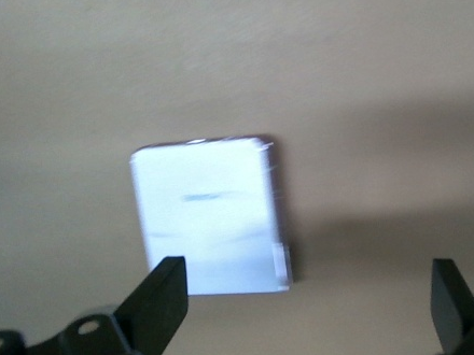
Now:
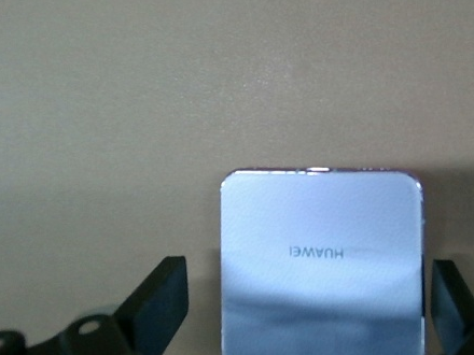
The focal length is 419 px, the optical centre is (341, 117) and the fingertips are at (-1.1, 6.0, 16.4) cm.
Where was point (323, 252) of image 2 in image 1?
[205, 197]
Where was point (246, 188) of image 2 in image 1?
[147, 160]
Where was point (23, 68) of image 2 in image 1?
out of view
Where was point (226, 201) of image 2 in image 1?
[136, 170]
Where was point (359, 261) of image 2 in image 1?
[230, 201]
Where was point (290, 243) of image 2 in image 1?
[182, 193]
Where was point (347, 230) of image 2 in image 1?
[219, 181]
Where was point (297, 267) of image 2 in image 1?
[189, 209]
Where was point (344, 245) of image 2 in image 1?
[218, 191]
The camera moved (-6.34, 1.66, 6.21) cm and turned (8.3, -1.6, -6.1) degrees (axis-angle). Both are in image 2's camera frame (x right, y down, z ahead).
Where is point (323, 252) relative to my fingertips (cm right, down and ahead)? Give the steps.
In image 1: (205, 197)
Lens distortion: small
Without the rotation = (205, 197) rotated by (-8.3, 1.6, 6.1) degrees = (202, 246)
Shift in x = 202 - 323 = -121 px
Pixels from centre = 202 - 341 = -139 px
Depth = (focal length × move right - pixels from centre × move ahead) / shift = (419 × (-6.34) - (-139) × 6.21) / (-121) = (-2656.46 - (-863.19)) / (-121) = -1793.27 / (-121) = 14.8 cm
Right of the camera = (x - centre x) × depth / focal length = (323 - 341) × 14.8 / 419 = -0.6 cm
Down from the camera = (y - centre y) × depth / focal length = (252 - 117) × 14.8 / 419 = 4.8 cm
Offset = (right, down, depth) - fingertips = (-0.6, 4.8, 14.8) - (-1.1, 6.0, 16.4) = (0.5, -1.2, -1.6) cm
If I closed now, would that point be between the fingertips? maybe
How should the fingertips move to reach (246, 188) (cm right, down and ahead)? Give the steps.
In image 1: (147, 160)
Lens distortion: small
Without the rotation = (147, 160) rotated by (-8.3, 1.6, 6.1) degrees = (150, 201)
Shift in x = 150 - 246 = -96 px
Pixels from centre = 150 - 341 = -191 px
Depth = (focal length × move right - pixels from centre × move ahead) / shift = (419 × (-6.34) - (-191) × 6.21) / (-96) = (-2656.46 - (-1186.11)) / (-96) = -1470.35 / (-96) = 15.3 cm
Right of the camera = (x - centre x) × depth / focal length = (246 - 341) × 15.3 / 419 = -3.5 cm
Down from the camera = (y - centre y) × depth / focal length = (188 - 117) × 15.3 / 419 = 2.6 cm
Offset = (right, down, depth) - fingertips = (-3.5, 2.6, 15.3) - (-1.1, 6.0, 16.4) = (-2.4, -3.4, -1.1) cm
If I closed now, would that point be between the fingertips? no
